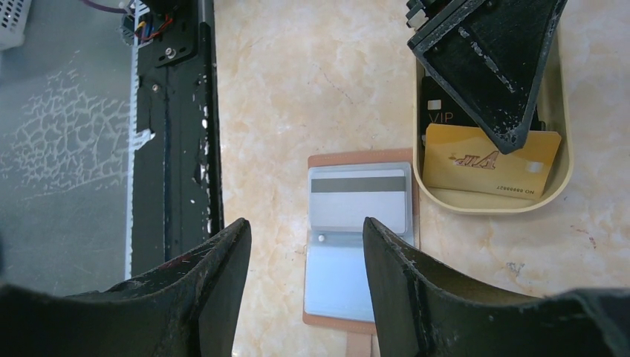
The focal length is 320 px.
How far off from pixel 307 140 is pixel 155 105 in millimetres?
226

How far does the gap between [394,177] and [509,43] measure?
0.450 feet

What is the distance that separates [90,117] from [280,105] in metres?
0.31

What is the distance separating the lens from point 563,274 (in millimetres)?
233

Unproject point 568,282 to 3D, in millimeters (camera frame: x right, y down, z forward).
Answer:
(184, 74, 231)

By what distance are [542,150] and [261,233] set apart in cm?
25.3

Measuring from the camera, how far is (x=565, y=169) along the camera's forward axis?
226 millimetres

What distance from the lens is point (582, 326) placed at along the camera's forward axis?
3.4 centimetres

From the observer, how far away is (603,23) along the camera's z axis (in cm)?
25.3

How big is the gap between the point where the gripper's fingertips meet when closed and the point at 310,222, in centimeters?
15.1

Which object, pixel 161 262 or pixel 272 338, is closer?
pixel 272 338

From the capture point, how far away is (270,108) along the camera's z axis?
35.8 cm

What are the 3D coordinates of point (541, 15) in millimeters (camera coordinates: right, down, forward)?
(107, -78, 150)

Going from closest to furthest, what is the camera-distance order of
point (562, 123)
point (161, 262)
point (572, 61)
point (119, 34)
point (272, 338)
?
point (562, 123) < point (572, 61) < point (272, 338) < point (161, 262) < point (119, 34)

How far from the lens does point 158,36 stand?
17.18 inches

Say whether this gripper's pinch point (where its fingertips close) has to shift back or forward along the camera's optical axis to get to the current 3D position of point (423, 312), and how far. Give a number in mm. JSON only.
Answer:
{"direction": "back", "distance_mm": 78}

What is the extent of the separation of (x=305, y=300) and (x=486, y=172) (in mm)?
188

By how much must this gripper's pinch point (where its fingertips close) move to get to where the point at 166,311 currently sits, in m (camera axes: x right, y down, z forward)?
(-0.025, 0.005, -0.087)

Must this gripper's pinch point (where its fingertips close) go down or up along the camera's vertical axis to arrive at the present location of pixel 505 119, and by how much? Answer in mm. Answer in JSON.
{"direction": "up", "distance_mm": 54}

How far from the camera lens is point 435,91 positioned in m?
0.28

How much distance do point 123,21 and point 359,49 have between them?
385 millimetres

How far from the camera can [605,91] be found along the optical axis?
24.4 cm

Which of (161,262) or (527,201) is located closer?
(527,201)

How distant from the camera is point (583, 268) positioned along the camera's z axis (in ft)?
0.75

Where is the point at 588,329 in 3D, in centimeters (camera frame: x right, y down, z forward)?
(2.9, 1.6, 3.3)

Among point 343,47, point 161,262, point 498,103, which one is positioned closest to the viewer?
point 498,103

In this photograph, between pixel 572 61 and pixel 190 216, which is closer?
pixel 572 61
